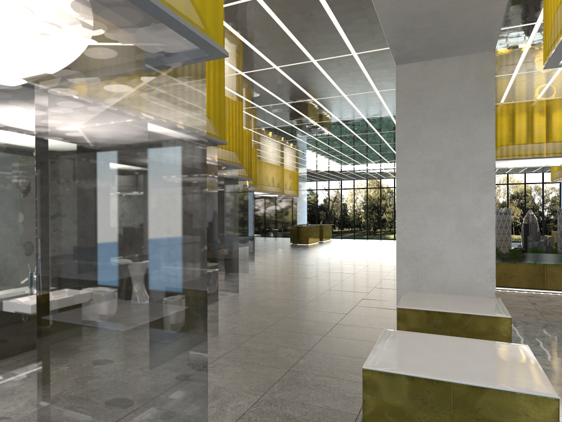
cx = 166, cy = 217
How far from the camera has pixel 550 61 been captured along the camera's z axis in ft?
17.1

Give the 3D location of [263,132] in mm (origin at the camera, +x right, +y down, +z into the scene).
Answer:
(4067, -3605, 19783)

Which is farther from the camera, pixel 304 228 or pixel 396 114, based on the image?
pixel 304 228

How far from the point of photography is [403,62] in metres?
9.08

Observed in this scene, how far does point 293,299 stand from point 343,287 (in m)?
3.28

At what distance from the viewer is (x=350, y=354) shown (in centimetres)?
812

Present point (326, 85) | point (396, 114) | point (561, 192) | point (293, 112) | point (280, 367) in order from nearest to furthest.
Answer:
1. point (280, 367)
2. point (396, 114)
3. point (326, 85)
4. point (293, 112)
5. point (561, 192)

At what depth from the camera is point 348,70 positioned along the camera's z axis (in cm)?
1125

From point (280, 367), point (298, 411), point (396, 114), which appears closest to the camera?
point (298, 411)

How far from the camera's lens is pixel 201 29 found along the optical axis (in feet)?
12.6

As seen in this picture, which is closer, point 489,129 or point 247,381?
point 247,381

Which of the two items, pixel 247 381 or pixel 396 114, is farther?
pixel 396 114

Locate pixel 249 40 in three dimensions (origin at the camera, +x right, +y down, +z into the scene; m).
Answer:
(1.66, -3.53, 9.35)

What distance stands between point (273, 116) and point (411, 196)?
8.18 m

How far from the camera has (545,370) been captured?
7267 millimetres

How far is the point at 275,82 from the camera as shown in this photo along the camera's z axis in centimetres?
1226

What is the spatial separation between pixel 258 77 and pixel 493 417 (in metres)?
9.79

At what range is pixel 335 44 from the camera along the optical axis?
31.4 feet

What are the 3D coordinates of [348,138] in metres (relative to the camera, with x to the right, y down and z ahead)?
(8.23, -3.63, 21.27)

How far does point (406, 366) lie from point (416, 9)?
5.30 metres

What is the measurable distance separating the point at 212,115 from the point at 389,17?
335 centimetres

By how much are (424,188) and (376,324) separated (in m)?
3.24

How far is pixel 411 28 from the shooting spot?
739 centimetres
